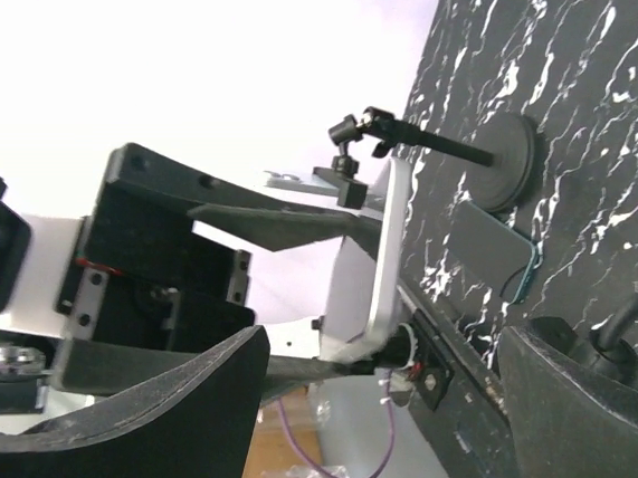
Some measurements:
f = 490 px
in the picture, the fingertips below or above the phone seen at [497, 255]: Below.
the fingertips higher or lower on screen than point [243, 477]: Higher.
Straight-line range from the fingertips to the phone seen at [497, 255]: 41.7 centimeters.
